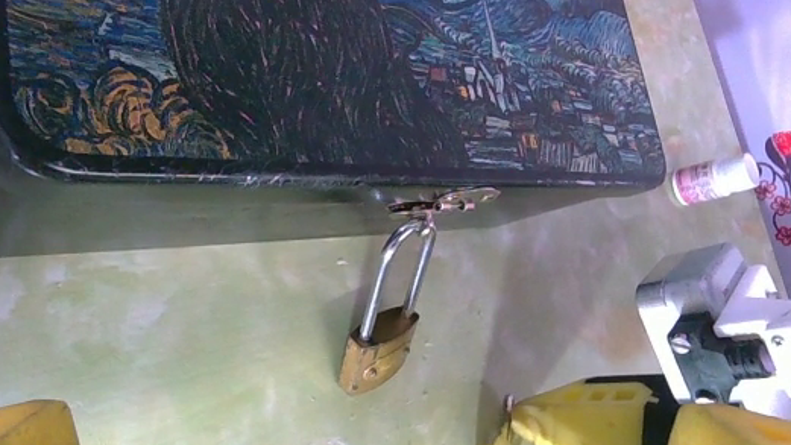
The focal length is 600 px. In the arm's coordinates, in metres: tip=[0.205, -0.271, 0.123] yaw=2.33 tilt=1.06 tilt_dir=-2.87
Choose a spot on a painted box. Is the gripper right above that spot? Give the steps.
Painted box: at (289, 12)
Going straight down, the gripper lands at: (133, 410)
Error right in the image ≈ -0.009 m, ignoring height (the point only appears right of the landing spot because of the viewpoint)
Error up in the image ≈ 0.084 m
Image right, in the arm's axes = (cos(yaw), sin(yaw)) = (cos(2.33), sin(2.33)) = (-0.688, 0.725)
Image up, in the arm's axes = (-sin(yaw), cos(yaw)) = (-0.725, -0.688)
Move = error right × image right + error up × image up = -0.009 × (-0.688, 0.725) + 0.084 × (-0.725, -0.688) = (-0.055, -0.064) m
New position = tip + move = (0.205, -0.271) + (-0.055, -0.064) = (0.150, -0.335) m
Length of the move = √((-0.055)² + (-0.064)²) = 0.084 m
Lined up (within 0.02 m)? 0.084 ≥ 0.02, so no
